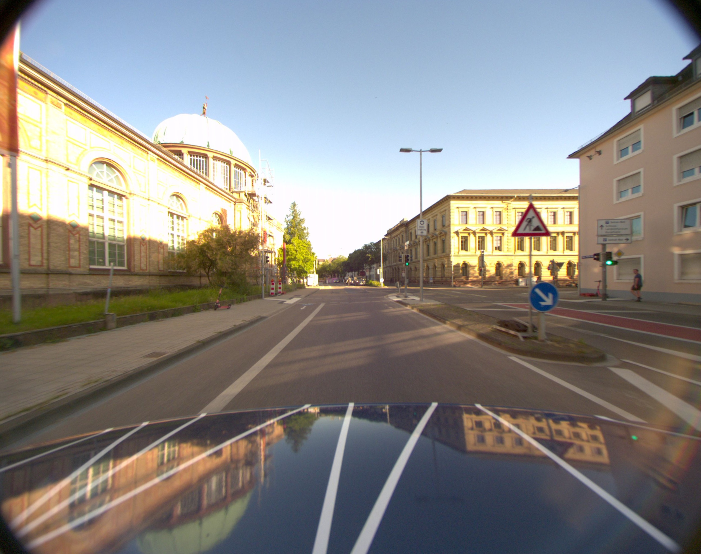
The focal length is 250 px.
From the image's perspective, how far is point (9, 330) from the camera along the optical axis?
19.1ft

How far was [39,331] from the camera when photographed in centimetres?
574

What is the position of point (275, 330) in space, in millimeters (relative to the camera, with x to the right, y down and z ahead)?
(-2573, 1720, 8300)

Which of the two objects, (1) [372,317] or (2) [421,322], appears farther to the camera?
(1) [372,317]

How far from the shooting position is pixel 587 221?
18.8 m

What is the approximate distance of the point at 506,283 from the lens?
145 feet

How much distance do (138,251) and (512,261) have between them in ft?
168

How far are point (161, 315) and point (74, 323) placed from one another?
259cm

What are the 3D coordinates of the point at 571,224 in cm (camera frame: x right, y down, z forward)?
(4019, -1016, 4500)

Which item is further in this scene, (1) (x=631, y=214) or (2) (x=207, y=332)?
(1) (x=631, y=214)

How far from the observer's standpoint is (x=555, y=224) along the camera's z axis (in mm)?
45038

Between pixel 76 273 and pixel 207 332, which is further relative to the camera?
pixel 76 273

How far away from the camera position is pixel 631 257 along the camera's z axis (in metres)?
15.7

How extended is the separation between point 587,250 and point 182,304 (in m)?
27.0

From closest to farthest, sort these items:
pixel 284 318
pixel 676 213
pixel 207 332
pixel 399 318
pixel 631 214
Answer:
pixel 207 332 < pixel 399 318 < pixel 284 318 < pixel 676 213 < pixel 631 214

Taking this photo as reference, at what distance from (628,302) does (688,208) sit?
20.4 feet

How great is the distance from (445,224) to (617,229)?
33594 mm

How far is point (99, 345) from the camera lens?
6019 mm

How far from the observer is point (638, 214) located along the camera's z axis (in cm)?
1530

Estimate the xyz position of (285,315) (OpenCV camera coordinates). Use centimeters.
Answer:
(-320, 171, 1196)

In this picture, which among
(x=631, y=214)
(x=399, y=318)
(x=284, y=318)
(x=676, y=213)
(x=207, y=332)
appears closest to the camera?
(x=207, y=332)

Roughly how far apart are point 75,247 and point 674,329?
23.3 meters

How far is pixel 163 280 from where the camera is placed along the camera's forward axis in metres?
16.4
